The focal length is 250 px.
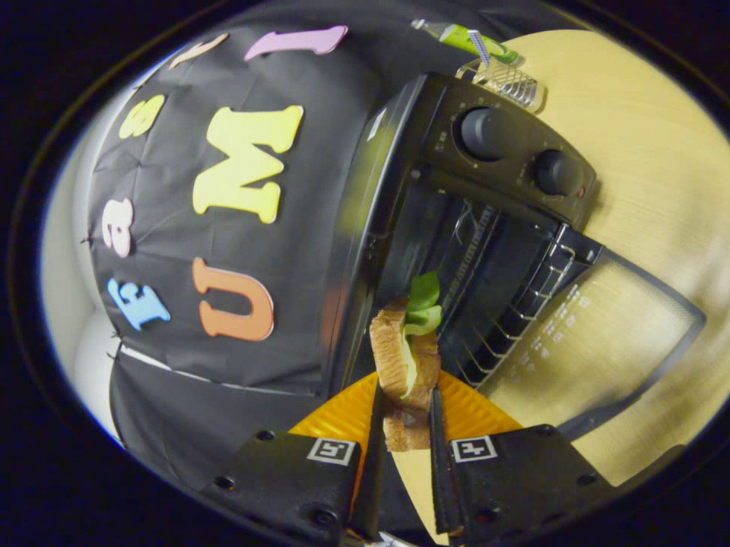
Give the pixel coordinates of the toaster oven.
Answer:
[476,228]

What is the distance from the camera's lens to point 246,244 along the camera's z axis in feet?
1.966

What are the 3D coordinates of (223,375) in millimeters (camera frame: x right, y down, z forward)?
(-572, 434, 773)

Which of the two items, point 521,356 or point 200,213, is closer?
point 521,356

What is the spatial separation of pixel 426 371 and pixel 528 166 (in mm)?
138

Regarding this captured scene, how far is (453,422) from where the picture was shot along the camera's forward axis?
0.076m

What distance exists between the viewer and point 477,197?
10.9cm

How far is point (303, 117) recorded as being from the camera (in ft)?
1.501

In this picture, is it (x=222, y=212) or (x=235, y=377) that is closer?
(x=222, y=212)

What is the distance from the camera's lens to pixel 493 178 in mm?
103

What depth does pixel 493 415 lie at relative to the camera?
0.075 meters

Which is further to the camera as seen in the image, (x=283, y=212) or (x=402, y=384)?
(x=283, y=212)

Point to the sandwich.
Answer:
(406, 357)

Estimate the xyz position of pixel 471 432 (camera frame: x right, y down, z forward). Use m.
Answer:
(0.036, 0.067, 0.067)

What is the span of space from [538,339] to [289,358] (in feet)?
2.430

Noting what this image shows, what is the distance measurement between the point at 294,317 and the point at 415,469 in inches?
21.68

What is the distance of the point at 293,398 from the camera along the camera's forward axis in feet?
2.603

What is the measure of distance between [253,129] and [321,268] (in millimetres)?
455

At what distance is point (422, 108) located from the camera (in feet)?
0.263
